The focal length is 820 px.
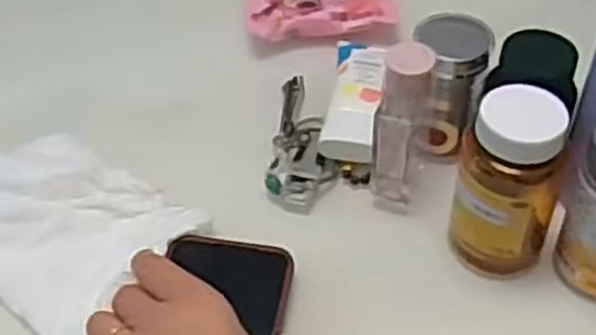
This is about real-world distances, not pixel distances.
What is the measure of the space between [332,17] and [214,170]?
0.157 metres

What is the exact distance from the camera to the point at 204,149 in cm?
59.5

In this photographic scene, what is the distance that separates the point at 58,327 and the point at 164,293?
0.313ft

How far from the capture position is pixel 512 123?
43.7 cm

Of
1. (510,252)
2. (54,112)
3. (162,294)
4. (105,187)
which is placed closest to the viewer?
(162,294)

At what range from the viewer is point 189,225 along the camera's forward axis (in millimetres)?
512

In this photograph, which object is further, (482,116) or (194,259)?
(194,259)

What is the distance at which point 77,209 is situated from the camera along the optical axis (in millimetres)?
526

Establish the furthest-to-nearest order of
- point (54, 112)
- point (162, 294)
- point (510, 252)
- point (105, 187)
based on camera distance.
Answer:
1. point (54, 112)
2. point (105, 187)
3. point (510, 252)
4. point (162, 294)

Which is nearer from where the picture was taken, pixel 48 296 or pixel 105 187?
pixel 48 296

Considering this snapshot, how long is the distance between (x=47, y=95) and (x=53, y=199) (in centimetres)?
12.2

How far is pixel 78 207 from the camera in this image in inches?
20.74

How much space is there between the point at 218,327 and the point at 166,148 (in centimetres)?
22.4

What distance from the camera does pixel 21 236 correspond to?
51.0 centimetres

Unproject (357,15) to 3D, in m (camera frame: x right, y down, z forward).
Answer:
(0.047, -0.119, 0.642)

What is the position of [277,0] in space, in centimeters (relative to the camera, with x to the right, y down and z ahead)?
(-1.7, -13.5, 65.7)

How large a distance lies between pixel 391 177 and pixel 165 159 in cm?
16.3

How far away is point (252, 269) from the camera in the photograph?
1.618 ft

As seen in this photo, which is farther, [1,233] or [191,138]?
[191,138]

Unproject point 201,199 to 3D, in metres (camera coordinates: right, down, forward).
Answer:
(-0.064, 0.021, 0.545)

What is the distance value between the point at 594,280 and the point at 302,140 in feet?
0.679

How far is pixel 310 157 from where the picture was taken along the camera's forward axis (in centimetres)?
55.8

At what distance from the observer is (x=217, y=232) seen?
0.526 m
